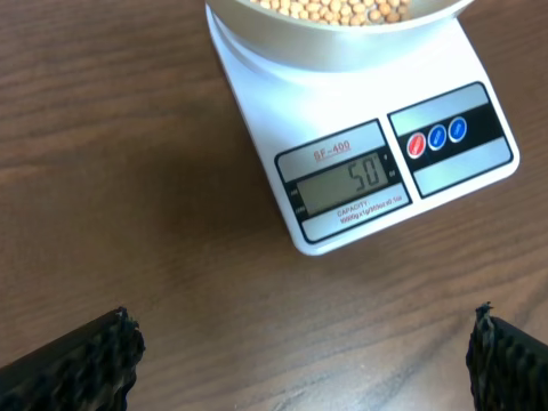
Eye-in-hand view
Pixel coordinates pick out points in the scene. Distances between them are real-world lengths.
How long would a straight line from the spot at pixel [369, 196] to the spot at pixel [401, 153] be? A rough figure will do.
3 cm
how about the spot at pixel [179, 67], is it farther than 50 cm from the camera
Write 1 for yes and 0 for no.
0
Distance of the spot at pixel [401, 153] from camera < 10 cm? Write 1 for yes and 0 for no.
0
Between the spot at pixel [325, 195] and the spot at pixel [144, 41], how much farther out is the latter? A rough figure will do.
4 cm
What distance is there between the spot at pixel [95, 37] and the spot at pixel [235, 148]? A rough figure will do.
12 cm
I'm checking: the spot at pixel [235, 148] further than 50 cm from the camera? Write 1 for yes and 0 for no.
0
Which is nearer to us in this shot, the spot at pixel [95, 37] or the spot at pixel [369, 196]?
The spot at pixel [369, 196]
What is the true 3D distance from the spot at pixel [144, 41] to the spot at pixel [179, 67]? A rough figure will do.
3 cm
